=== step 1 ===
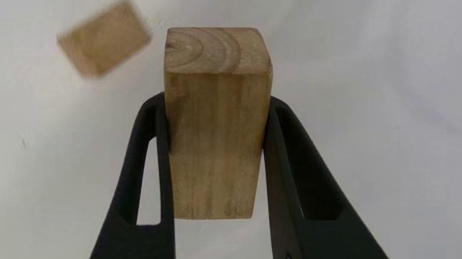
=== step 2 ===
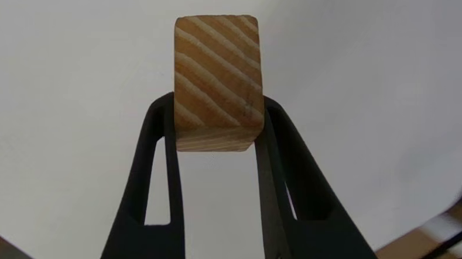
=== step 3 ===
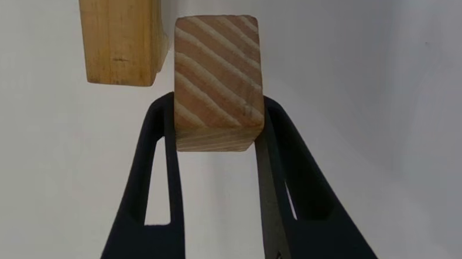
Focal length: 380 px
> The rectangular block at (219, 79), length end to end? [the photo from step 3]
4.2 centimetres
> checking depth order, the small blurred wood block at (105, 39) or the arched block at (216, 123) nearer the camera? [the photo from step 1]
The arched block
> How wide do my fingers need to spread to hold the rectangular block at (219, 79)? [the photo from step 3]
2.5 centimetres
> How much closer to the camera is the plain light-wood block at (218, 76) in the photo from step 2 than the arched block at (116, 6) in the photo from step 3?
3.4 centimetres
